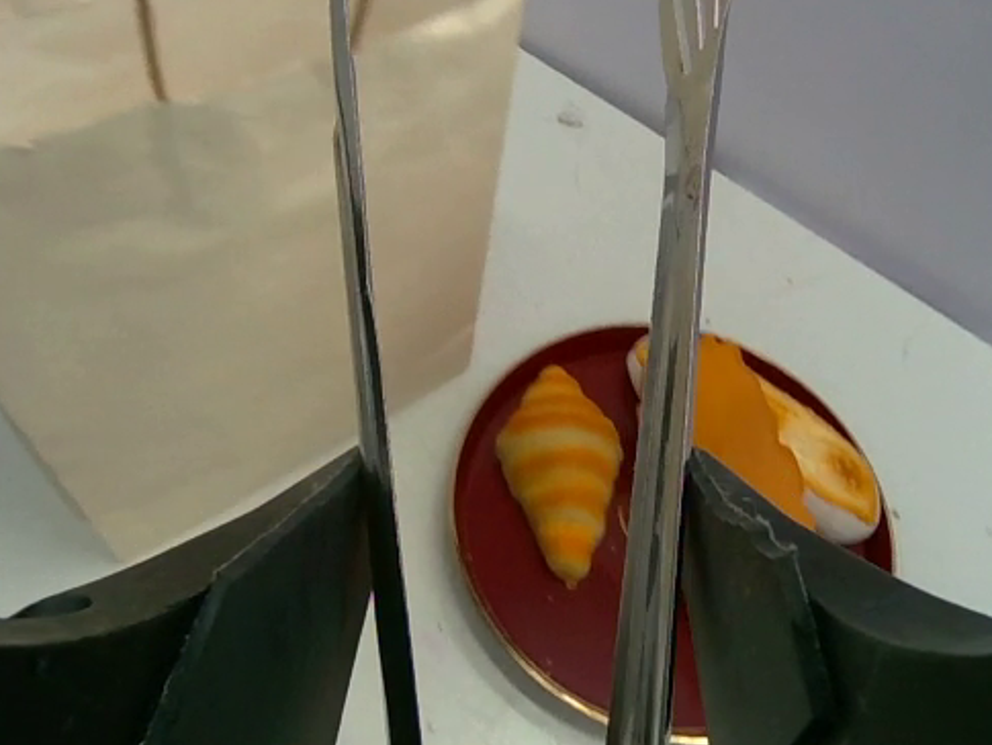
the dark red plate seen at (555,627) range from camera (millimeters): 492
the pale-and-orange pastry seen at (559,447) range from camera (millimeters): 515
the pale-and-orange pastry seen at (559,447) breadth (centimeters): 7.8
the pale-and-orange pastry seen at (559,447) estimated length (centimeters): 11.3
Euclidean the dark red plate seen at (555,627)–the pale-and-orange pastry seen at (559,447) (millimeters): 111
